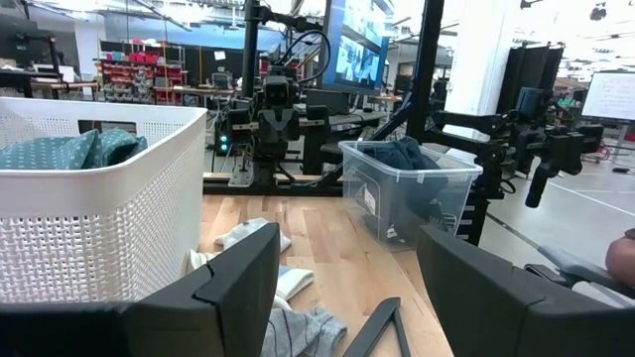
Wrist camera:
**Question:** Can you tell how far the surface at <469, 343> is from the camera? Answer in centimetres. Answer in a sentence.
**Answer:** The z-distance from the camera to the surface at <469, 343> is 7.7 centimetres.

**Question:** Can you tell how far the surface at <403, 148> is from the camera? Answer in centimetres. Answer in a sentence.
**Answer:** The z-distance from the camera to the surface at <403, 148> is 62.8 centimetres.

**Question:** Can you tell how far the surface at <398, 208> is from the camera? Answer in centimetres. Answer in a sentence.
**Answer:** The z-distance from the camera to the surface at <398, 208> is 53.9 centimetres.

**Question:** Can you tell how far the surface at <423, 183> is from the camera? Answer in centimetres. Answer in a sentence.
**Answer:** The z-distance from the camera to the surface at <423, 183> is 53.8 centimetres.

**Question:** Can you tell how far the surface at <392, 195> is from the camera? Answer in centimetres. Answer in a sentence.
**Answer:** The z-distance from the camera to the surface at <392, 195> is 52.7 centimetres.

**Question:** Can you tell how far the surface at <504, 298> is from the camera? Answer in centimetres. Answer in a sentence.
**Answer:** The z-distance from the camera to the surface at <504, 298> is 6.4 centimetres.

